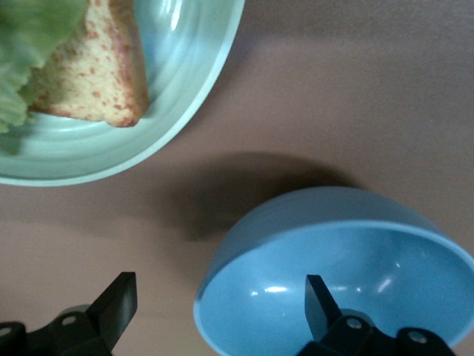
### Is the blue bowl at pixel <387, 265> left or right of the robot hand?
Right

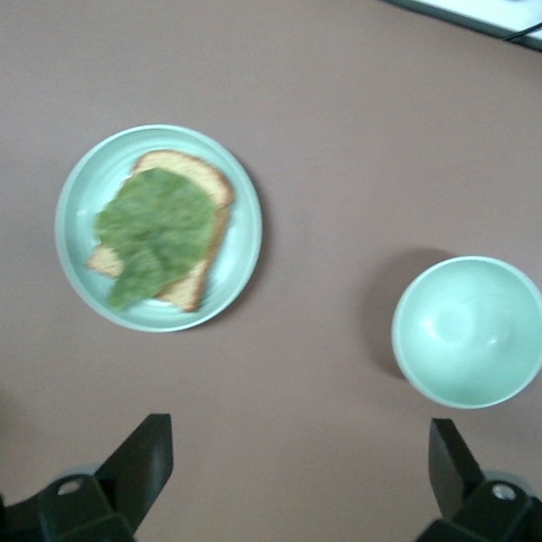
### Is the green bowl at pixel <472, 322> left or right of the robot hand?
Right

